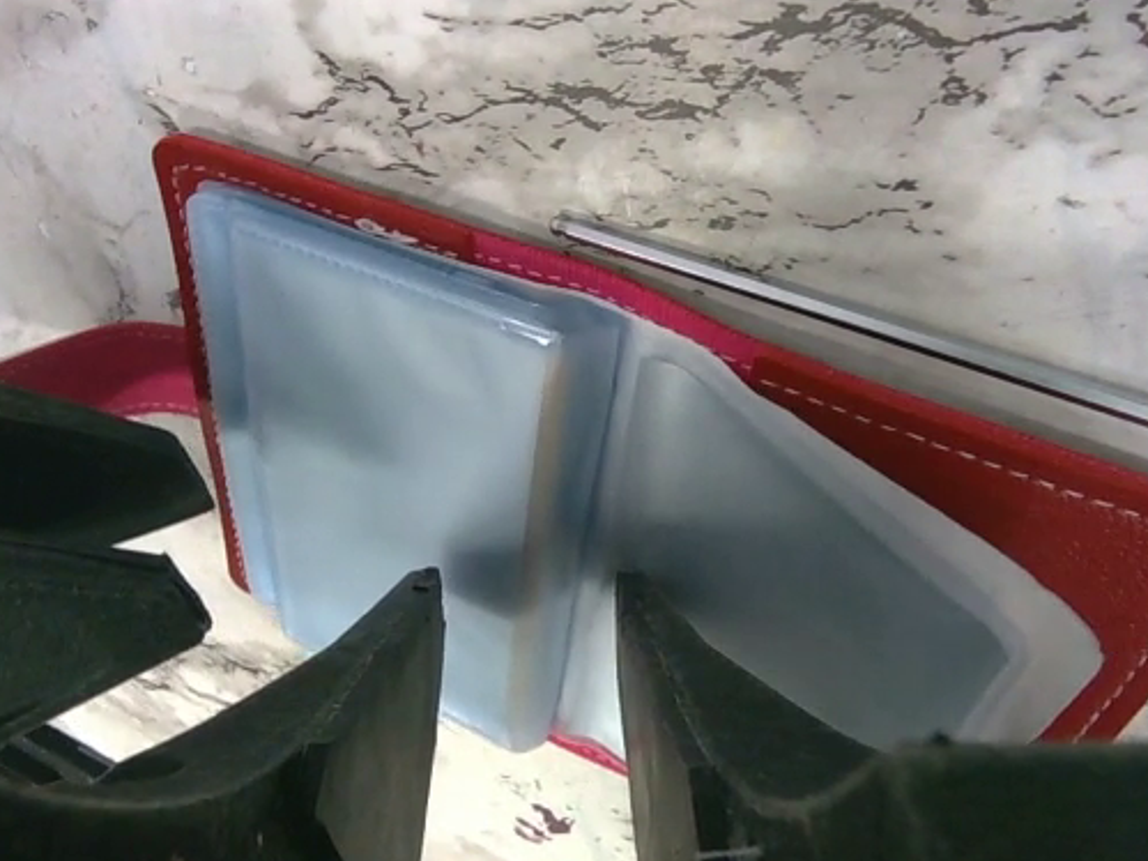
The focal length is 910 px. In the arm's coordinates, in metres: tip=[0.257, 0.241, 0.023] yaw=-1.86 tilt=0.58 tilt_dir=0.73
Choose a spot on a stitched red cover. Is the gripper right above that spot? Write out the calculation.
Stitched red cover: at (1146, 553)
Where the gripper would land: (528, 592)
Offset right in the image ~ 0.080 m
Offset up in the image ~ 0.033 m
Image right, in the arm's axes = (cos(yaw), sin(yaw)) = (cos(-1.86), sin(-1.86)) = (-0.285, -0.958)
Image up, in the arm's axes = (-sin(yaw), cos(yaw)) = (0.958, -0.285)
Move = offset right * image right + offset up * image up = 0.080 * (-0.285, -0.958) + 0.033 * (0.958, -0.285) = (0.009, -0.086) m
Target = tip + move = (0.257, 0.241) + (0.009, -0.086) = (0.266, 0.155) m
Length of the move = sqrt(0.009**2 + (-0.086)**2) = 0.086 m
Lined up (within 0.02 m)? 0.086 >= 0.02, so no
